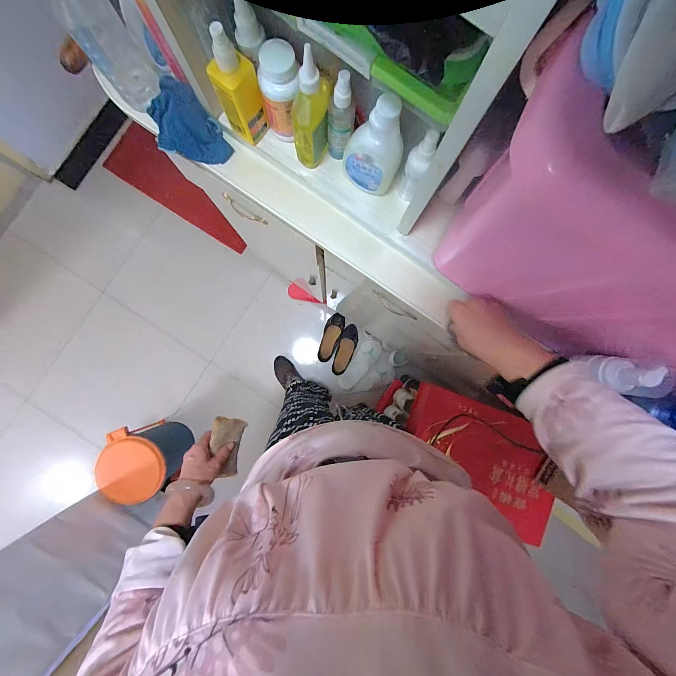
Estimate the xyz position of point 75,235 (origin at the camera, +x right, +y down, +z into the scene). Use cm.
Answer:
(-127.1, -49.7, 138.5)

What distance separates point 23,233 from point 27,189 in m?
0.20

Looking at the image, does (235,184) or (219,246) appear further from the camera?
(219,246)

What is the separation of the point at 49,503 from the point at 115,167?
5.722 feet

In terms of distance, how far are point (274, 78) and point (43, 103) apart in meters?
1.39

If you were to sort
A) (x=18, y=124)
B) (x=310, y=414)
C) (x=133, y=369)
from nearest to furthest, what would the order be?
1. (x=310, y=414)
2. (x=18, y=124)
3. (x=133, y=369)

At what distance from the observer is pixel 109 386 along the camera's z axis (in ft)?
5.37

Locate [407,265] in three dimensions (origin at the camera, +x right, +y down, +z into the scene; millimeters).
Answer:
(118, -123, 487)

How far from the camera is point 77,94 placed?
112.5 centimetres

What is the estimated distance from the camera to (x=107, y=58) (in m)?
0.42

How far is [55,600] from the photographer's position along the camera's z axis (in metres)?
0.67

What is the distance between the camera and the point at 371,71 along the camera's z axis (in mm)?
316

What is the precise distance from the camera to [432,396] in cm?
80.8

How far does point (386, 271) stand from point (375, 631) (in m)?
0.44

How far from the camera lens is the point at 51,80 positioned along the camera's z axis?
106.5 centimetres

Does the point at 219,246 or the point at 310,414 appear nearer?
the point at 310,414

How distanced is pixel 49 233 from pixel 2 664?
1536mm

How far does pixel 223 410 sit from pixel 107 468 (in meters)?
0.47

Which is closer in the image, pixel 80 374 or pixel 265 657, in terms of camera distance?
pixel 265 657

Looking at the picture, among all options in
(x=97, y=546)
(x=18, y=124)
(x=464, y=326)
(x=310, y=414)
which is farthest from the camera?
(x=18, y=124)

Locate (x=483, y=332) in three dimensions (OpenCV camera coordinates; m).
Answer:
(0.202, -0.007, 0.396)

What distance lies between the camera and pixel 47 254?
4.455ft

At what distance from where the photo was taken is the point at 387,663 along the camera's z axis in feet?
0.46
